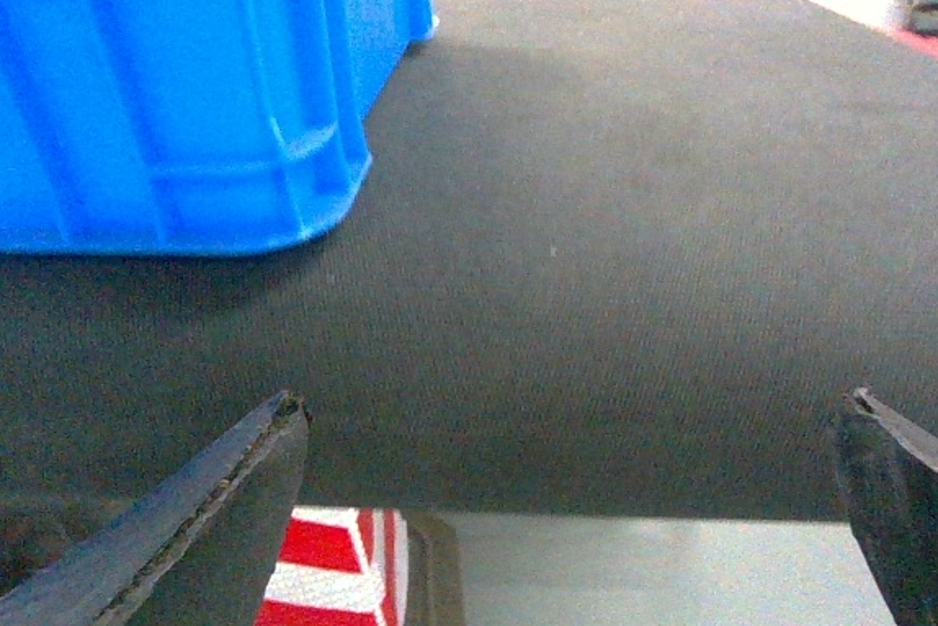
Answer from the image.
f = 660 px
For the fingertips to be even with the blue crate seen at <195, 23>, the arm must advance 11 centimeters.
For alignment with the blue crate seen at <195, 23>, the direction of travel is left.
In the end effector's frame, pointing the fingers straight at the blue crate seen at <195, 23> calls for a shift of 10 centimeters to the left and 4 centimeters up.
